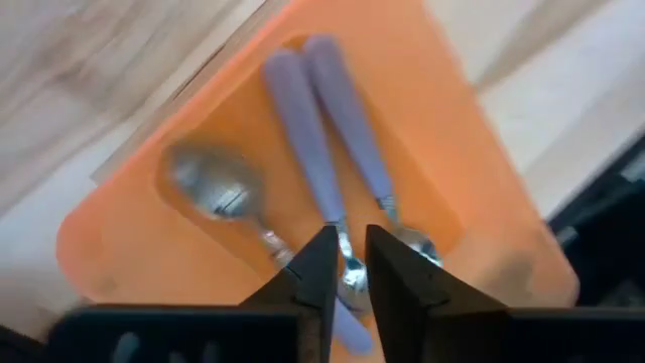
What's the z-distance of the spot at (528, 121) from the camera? 198 mm
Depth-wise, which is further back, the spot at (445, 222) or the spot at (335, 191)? the spot at (445, 222)
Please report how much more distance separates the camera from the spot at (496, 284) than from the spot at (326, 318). 171 mm
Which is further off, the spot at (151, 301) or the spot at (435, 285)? the spot at (151, 301)
